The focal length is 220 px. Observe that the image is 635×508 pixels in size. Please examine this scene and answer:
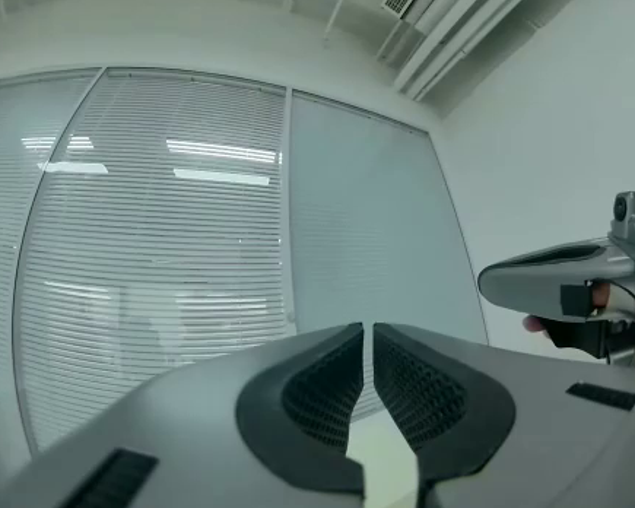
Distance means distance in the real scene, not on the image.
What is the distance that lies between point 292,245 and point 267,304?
0.24 m

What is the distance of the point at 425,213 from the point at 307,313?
35.07 inches

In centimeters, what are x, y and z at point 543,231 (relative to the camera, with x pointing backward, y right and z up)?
(-81.6, 122.9, 8.4)

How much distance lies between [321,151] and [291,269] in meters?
0.63

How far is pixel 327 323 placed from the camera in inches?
33.42

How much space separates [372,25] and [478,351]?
8.511 feet

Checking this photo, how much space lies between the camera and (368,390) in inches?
32.03

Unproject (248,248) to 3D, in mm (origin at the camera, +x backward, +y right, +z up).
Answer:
(-832, -256, 16)

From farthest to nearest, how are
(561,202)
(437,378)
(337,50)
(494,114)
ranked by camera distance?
(337,50), (494,114), (561,202), (437,378)

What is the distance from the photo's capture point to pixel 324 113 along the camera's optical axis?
1142 millimetres

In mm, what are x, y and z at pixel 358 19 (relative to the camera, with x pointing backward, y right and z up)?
(-1352, 259, 2160)

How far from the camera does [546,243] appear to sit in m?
0.80

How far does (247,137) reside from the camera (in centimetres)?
94.5

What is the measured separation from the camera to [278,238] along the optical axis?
877 mm

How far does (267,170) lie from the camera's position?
3.082 feet

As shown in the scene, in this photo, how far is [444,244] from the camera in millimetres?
1174

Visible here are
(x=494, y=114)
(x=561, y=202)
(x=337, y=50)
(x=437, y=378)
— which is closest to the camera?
(x=437, y=378)

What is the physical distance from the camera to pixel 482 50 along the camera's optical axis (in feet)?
3.37

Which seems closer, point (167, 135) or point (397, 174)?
point (167, 135)

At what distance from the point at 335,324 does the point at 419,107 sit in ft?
6.17

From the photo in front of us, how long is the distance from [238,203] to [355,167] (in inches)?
24.62

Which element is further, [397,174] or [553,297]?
[397,174]

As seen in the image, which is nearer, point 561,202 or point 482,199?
point 561,202
